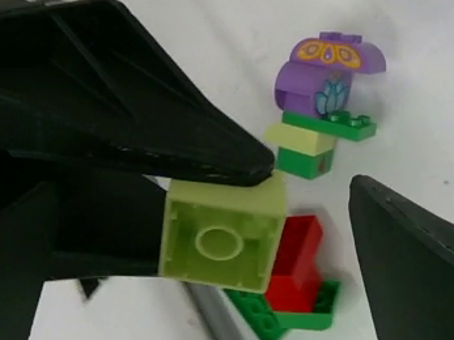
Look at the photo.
(1) The green brick seen at [318, 321] stays where it is. Does the lego seen at [223, 230] need to be moved left or right to reach it?
Solution: right
(2) With the camera as the reference point, is the green brick seen at [318, 321] closer or farther than the lego seen at [223, 230]?
Solution: farther
(3) in the photo, does the green brick seen at [318, 321] have to go down or up to get to the lego seen at [223, 230]?
Solution: up
